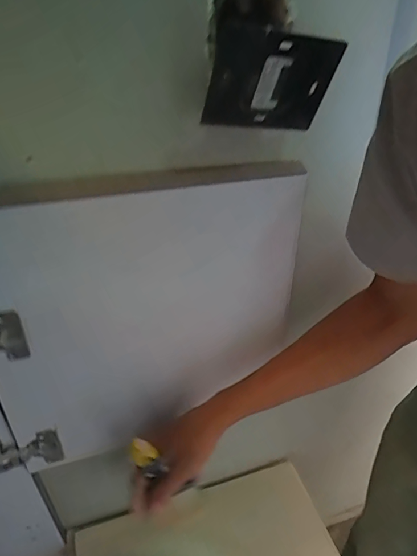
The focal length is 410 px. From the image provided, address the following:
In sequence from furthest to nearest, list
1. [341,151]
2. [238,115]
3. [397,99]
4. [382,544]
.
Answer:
[382,544] > [341,151] > [238,115] > [397,99]

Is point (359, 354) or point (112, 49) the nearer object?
point (112, 49)

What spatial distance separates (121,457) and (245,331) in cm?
25.8

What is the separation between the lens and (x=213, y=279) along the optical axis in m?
0.445

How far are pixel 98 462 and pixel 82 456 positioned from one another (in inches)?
1.37

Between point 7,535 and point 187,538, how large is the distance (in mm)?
262

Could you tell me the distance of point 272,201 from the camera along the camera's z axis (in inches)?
16.72

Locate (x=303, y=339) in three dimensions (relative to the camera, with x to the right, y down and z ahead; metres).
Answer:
(0.111, 0.072, 0.473)

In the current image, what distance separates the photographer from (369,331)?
1.473 feet

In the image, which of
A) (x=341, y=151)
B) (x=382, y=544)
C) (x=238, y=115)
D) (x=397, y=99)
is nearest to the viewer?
(x=397, y=99)

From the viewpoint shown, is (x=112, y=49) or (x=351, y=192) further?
(x=351, y=192)

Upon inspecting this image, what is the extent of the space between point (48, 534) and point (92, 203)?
1.742 feet

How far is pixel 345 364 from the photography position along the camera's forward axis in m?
0.456

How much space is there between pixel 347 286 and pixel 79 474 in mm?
436

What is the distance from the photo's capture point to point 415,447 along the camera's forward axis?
22.14 inches

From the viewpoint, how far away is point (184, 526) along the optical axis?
645mm

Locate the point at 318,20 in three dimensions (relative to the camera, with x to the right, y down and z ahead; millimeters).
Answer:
(94, -220, 349)

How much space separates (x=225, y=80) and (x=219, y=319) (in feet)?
0.824

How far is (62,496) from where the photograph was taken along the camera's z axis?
56.6 cm

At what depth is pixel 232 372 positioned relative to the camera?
0.521m

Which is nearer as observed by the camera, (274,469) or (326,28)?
(326,28)

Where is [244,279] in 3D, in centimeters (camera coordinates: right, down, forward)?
(4.1, 0.2, 45.8)

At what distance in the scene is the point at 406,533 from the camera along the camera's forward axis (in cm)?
62.8
